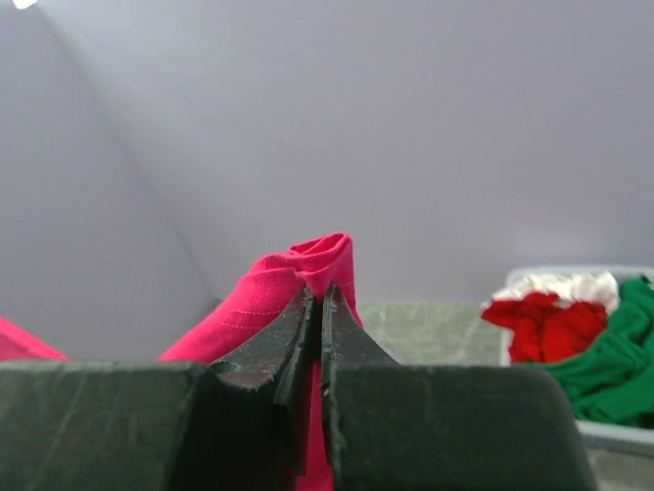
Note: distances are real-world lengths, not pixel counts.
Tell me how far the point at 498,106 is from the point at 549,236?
0.281 m

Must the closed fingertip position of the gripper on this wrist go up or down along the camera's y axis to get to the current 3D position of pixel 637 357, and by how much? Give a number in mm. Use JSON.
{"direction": "down", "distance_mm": 133}

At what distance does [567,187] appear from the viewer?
0.713 metres

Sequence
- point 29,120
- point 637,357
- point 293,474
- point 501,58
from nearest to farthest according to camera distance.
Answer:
point 293,474 → point 637,357 → point 501,58 → point 29,120

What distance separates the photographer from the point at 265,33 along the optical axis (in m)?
0.738

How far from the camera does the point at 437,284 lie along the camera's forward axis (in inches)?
37.35

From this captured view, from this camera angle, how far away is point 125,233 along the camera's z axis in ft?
3.382

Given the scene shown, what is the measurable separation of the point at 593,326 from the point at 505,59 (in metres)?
0.460

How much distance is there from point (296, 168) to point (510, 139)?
1.431 feet

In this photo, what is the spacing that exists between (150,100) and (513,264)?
0.890 meters

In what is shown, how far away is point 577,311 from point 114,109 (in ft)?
3.600

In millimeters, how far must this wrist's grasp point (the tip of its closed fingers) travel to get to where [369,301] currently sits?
918

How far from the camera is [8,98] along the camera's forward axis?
0.809m

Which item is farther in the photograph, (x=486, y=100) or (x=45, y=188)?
(x=45, y=188)

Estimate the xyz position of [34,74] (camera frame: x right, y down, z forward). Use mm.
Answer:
(-647, -363, 853)

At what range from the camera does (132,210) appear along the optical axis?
1.053 metres

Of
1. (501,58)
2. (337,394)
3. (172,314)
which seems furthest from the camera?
(172,314)

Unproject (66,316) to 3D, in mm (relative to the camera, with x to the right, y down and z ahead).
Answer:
(-600, 163, 889)

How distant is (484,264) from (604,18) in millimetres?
479

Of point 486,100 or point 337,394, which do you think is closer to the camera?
point 337,394

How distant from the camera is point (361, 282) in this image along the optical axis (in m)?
1.031

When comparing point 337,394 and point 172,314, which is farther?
point 172,314

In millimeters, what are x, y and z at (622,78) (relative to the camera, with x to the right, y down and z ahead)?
(428, -246, 591)

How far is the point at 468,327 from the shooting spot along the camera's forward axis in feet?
2.880

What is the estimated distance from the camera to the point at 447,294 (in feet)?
3.128

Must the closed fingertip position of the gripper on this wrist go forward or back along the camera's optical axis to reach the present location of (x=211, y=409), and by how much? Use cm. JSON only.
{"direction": "back", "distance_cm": 11.2}

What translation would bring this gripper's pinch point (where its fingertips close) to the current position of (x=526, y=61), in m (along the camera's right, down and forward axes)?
(0.305, -0.302, 0.473)
